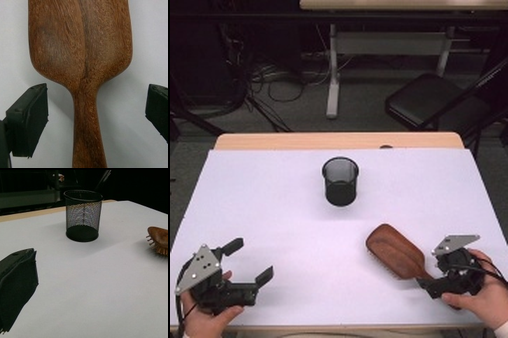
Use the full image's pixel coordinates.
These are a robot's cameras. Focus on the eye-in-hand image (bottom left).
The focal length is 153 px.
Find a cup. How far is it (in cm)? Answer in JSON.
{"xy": [83, 215], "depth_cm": 32.5}
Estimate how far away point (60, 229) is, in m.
0.403
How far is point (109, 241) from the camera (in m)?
0.376
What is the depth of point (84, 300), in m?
0.224
